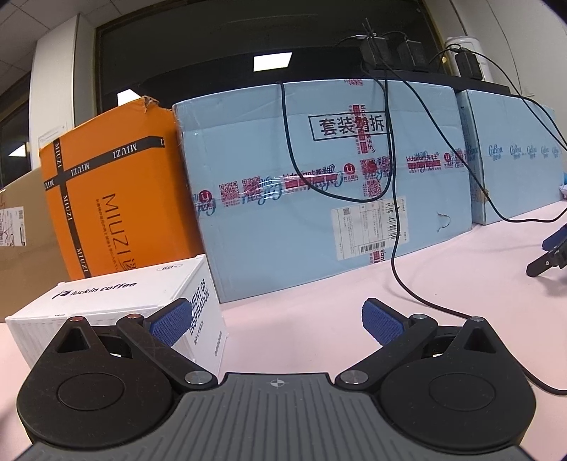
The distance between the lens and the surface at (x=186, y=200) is 0.332 m.
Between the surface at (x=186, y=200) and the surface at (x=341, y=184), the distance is 0.211 m.
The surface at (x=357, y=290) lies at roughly 0.318 m from the camera.
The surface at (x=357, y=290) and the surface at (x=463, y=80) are 0.478 m apart.
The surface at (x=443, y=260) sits 0.340 m from the camera.
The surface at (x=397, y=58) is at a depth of 0.375 m.
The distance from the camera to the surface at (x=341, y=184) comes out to 0.361 m.
